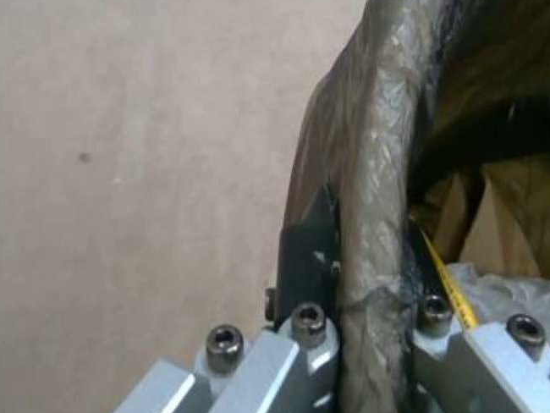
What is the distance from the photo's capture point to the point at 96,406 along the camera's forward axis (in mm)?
499

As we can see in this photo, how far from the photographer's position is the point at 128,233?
63.9 cm

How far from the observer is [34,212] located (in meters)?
0.61

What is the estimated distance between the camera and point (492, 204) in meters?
0.26

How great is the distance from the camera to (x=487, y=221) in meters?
0.26

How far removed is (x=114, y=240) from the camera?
2.068 ft

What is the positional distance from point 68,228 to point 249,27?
0.54 m

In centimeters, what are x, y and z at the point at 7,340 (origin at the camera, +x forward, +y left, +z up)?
(53.8, 34.3, -13.0)

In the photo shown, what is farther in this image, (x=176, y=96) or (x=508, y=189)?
(x=176, y=96)

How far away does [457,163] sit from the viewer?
0.25 m

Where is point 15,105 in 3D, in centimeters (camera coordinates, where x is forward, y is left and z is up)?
(69.4, 42.5, 12.4)

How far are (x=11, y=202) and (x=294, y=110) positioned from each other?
0.48 meters

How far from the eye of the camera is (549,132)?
0.22 metres

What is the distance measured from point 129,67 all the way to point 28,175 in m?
0.30

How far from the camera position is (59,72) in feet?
2.42

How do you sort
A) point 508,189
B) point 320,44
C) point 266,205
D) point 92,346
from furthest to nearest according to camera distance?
point 320,44, point 266,205, point 92,346, point 508,189

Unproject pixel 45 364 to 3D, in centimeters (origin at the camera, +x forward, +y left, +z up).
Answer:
(52.4, 28.7, -14.9)

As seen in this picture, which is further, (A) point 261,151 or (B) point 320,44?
(B) point 320,44

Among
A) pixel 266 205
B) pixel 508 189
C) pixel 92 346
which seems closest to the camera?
pixel 508 189

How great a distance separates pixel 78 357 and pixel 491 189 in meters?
0.50

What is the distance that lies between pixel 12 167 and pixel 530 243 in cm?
67.3

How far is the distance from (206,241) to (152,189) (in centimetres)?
12.7

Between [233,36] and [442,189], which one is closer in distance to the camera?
[442,189]
